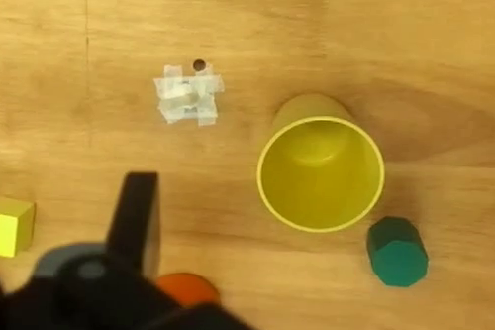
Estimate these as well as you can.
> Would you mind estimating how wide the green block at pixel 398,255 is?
roughly 3.9 cm
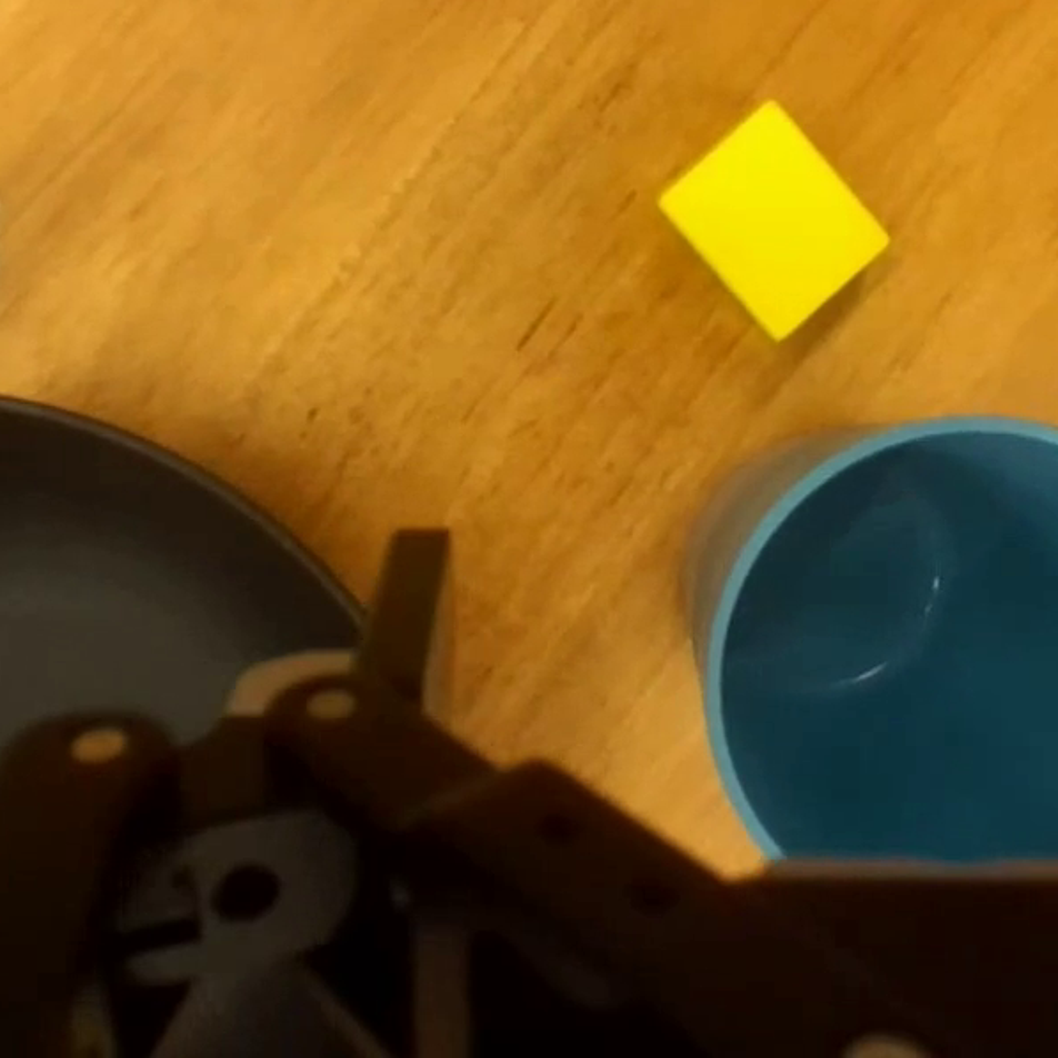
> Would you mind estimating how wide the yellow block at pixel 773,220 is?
roughly 3.5 cm
